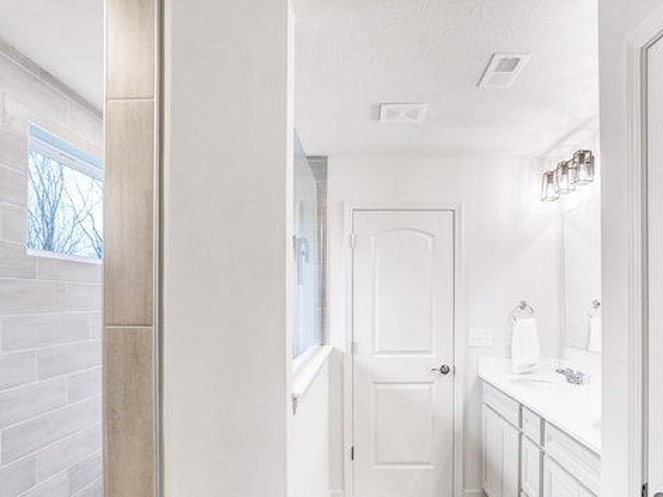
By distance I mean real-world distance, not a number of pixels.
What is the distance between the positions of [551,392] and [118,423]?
2517 mm

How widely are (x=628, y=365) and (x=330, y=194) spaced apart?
2643 millimetres

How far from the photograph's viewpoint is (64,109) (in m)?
1.09

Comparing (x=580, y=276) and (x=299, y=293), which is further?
(x=580, y=276)

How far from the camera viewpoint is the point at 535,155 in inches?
145

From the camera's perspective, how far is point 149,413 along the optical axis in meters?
1.31

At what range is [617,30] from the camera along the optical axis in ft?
4.71

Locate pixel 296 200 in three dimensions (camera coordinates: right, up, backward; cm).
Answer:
(-15, 21, -240)

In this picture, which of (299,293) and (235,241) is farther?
(299,293)

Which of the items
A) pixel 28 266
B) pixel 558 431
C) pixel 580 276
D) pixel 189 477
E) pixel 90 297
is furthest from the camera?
pixel 580 276

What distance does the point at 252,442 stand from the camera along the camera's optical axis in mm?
1557

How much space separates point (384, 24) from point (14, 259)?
1.40 m

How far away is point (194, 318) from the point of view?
148cm

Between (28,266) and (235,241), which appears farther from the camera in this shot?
(235,241)

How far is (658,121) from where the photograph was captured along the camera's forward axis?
1.25m

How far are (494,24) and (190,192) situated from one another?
1.17 m

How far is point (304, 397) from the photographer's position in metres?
2.19

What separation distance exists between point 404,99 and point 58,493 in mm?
2127

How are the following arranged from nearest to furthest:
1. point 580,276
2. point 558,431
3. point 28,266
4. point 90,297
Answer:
point 28,266
point 90,297
point 558,431
point 580,276

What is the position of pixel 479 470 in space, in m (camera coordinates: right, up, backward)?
(1.02, -1.53, -3.66)

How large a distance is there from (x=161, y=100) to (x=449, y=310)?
2791 millimetres

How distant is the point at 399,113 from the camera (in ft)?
9.16

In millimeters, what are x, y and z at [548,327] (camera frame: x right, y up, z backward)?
(1506, -547, -3674)
